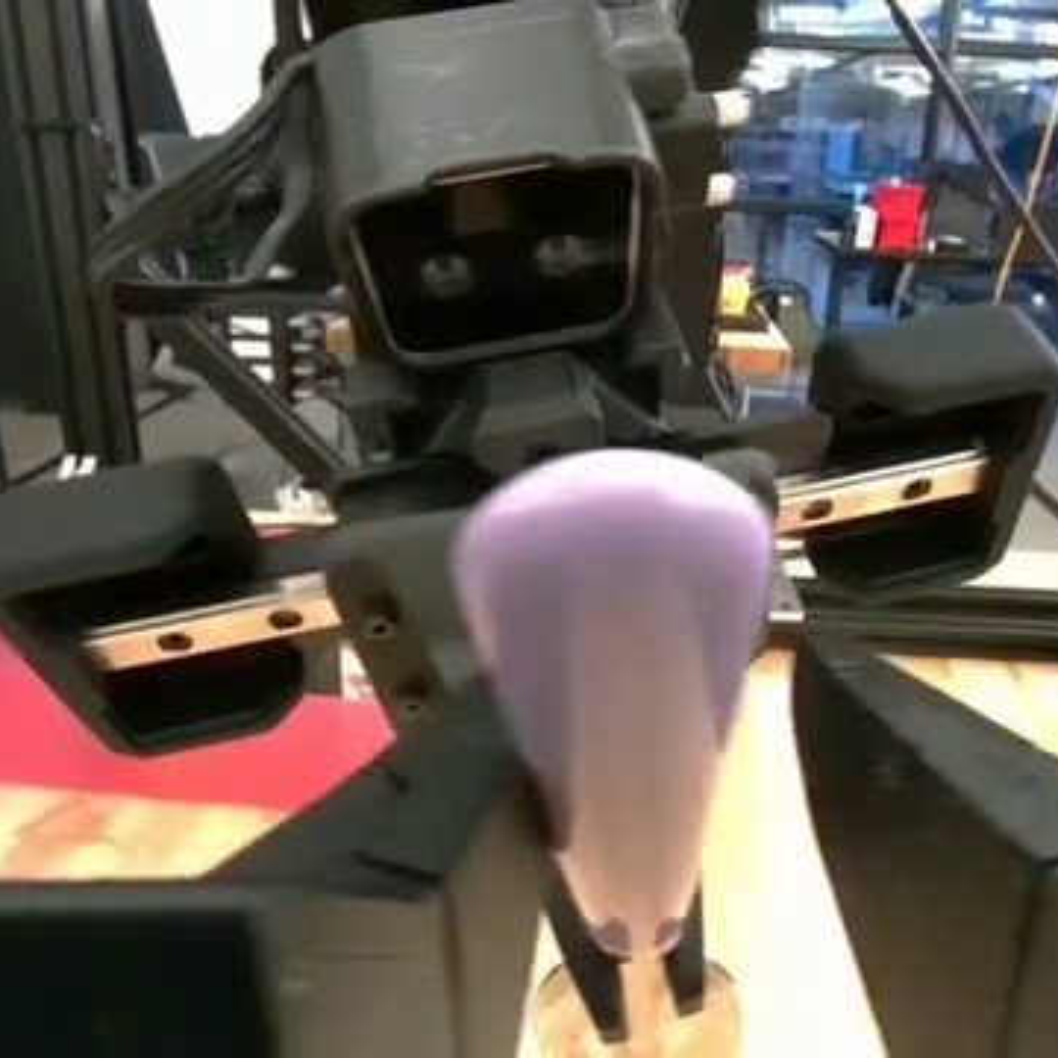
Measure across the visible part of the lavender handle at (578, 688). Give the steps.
Real span ≈ 2.2 cm
Endpoints: (486, 665), (731, 727)
Span in pixels = √((731 - 486)² + (727 - 665)²) = 253 px
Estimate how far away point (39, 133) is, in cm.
53.1
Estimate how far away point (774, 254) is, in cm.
434.9
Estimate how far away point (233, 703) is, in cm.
18.8
